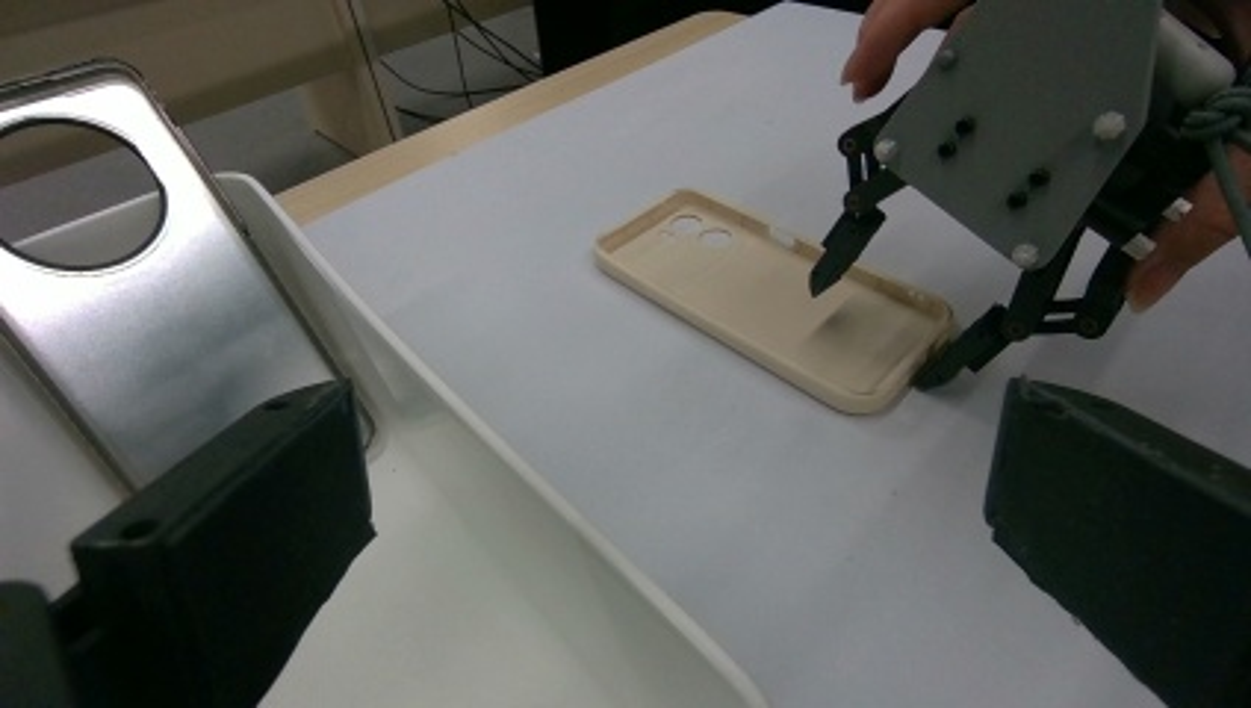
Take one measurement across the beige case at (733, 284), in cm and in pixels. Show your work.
Physical size ≈ 17.2 cm
Edge pixels: (614, 232), (917, 366)
Apparent size = √((917 - 614)² + (366 - 232)²) = 331 px
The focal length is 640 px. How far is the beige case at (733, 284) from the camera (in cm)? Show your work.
Distance from the camera = focal length · physical size / apparent size = 640 · 17.2 / 331 = 33.3 cm
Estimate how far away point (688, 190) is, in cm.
38.0
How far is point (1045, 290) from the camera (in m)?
0.221
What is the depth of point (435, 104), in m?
2.046
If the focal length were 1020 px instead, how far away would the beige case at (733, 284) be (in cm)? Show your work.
Distance from the camera = focal length · physical size / apparent size = 1020 · 17.2 / 331 = 53.0 cm
